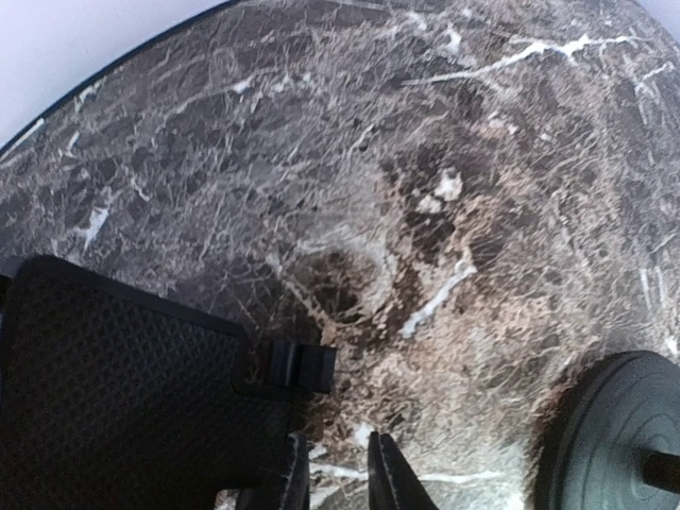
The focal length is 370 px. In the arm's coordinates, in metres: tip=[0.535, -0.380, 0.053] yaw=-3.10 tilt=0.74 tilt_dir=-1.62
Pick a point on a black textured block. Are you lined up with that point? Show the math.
Black textured block: at (118, 394)
Spot straight below the gripper: (332, 432)
Error right in the image: about -0.052 m
Error up in the image: about 0.014 m
Image right, in the arm's axes = (cos(yaw), sin(yaw)) = (cos(-3.10), sin(-3.10)) = (-0.999, -0.042)
Image up, in the arm's axes = (-sin(yaw), cos(yaw)) = (0.042, -0.999)
Move = error right * image right + error up * image up = -0.052 * (-0.999, -0.042) + 0.014 * (0.042, -0.999) = (0.053, -0.012) m
New position = tip + move = (0.535, -0.380) + (0.053, -0.012) = (0.588, -0.392) m
Length of the move = sqrt(0.053^2 + (-0.012)^2) = 0.054 m
Lined up (within 0.02 m)? 0.054 >= 0.02, so no
